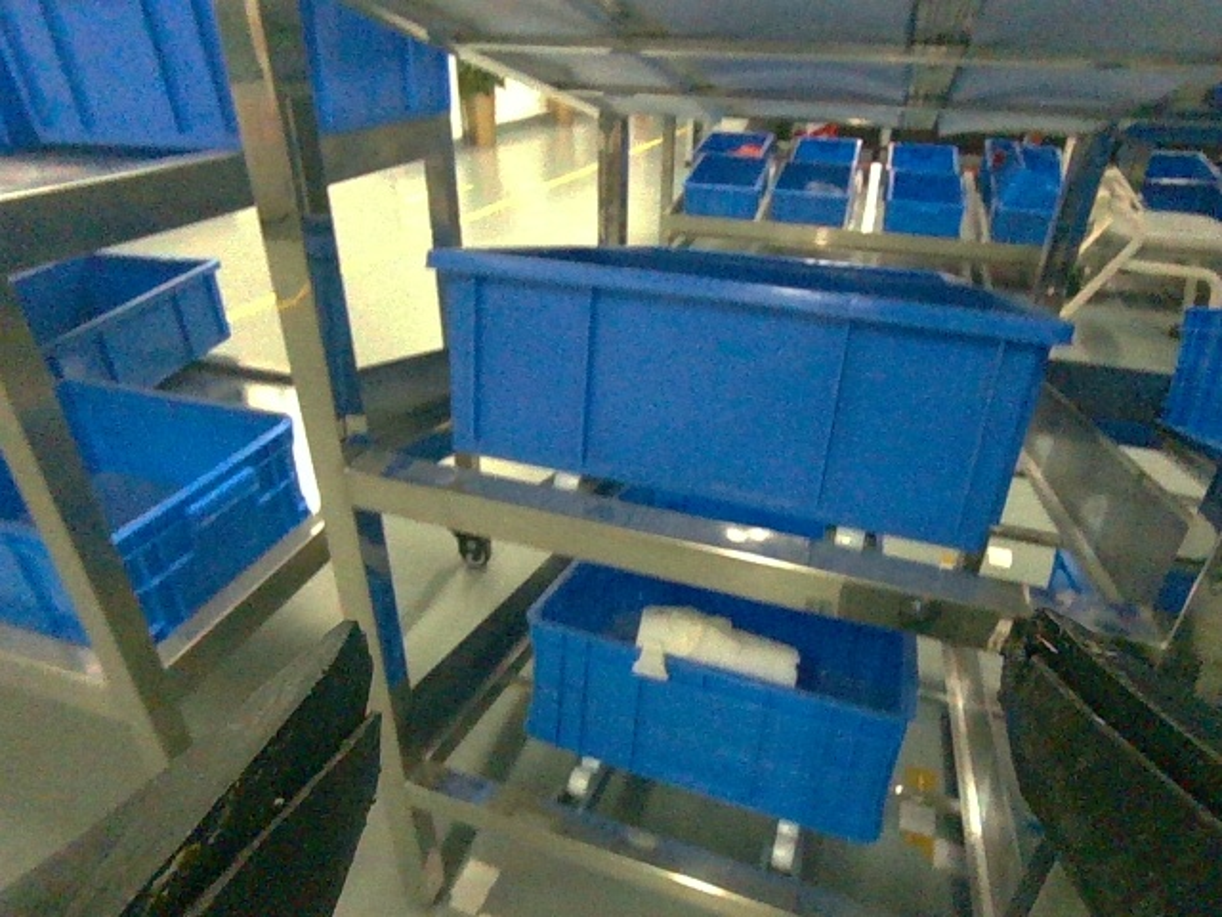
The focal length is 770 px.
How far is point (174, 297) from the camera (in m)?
1.540
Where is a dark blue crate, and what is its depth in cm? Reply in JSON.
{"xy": [804, 753], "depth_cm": 80.4}
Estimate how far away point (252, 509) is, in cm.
99.4
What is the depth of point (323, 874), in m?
0.086
